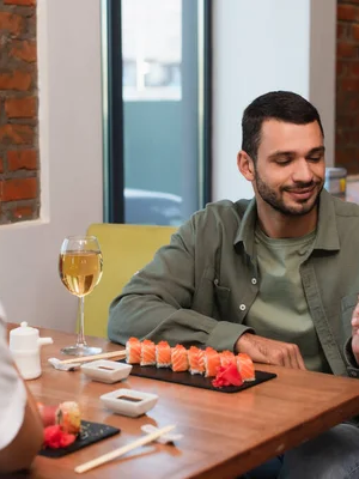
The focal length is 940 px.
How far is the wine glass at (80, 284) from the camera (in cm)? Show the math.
Edges: (80, 235), (80, 356)
Actual span ≈ 25.6 cm
Span in the image = 356 − 235 = 121 px
Distance from the camera = focal length × actual span / span in the image = 940 × 25.6 / 121 = 198.9 cm
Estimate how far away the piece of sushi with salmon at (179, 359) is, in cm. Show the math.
Edges: (179, 344), (180, 372)
Actual span ≈ 5.0 cm
Span in the image = √((180 − 179)² + (372 − 344)²) = 28 px
Distance from the camera = focal length × actual span / span in the image = 940 × 5.0 / 28 = 167.9 cm
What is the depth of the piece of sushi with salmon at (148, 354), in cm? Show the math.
Edges: (147, 339), (147, 365)
Actual span ≈ 4.8 cm
Span in the image = 365 − 339 = 26 px
Distance from the camera = focal length × actual span / span in the image = 940 × 4.8 / 26 = 173.5 cm
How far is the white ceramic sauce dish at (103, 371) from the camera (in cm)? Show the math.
Edges: (80, 368), (129, 375)
Actual span ≈ 8.8 cm
Span in the image = √((129 − 80)² + (375 − 368)²) = 49 px
Distance from the camera = focal length × actual span / span in the image = 940 × 8.8 / 49 = 168.8 cm
